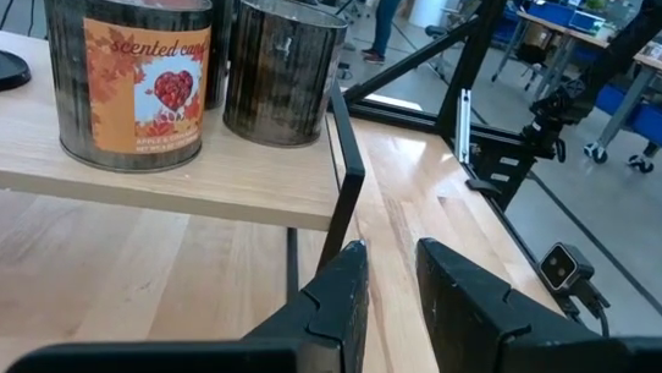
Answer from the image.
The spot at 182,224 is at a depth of 413 millimetres.
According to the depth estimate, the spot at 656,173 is 3404 millimetres from the camera.
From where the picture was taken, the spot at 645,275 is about 1928 millimetres away.
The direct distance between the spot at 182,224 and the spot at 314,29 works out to 256 millimetres.
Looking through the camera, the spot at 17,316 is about 292 millimetres away.
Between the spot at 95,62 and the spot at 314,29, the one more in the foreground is the spot at 95,62.
